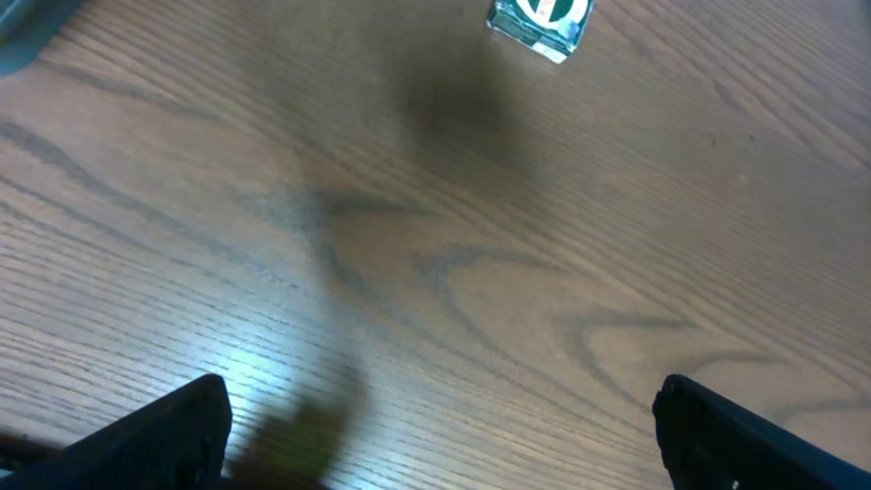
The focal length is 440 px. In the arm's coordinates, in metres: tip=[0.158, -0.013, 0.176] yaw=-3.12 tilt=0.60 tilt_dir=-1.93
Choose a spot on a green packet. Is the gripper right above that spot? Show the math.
Green packet: pixel (542, 22)
Going straight down, the gripper lands at: (362, 326)
Offset right in the picture ~ 0.109 m
Offset up in the picture ~ 0.200 m
Picture right, in the arm's axes = (cos(yaw), sin(yaw)) = (cos(-3.12), sin(-3.12)) = (-1.000, -0.022)
Picture up, in the arm's axes = (-sin(yaw), cos(yaw)) = (0.022, -1.000)
Move = offset right * picture right + offset up * picture up = 0.109 * (-1.000, -0.022) + 0.200 * (0.022, -1.000) = (-0.105, -0.202) m
New position = tip + move = (0.158, -0.013) + (-0.105, -0.202) = (0.053, -0.215) m
Distance to move = sqrt((-0.105)**2 + (-0.202)**2) = 0.228 m
Lined up (within 0.02 m)? 0.228 >= 0.02, so no
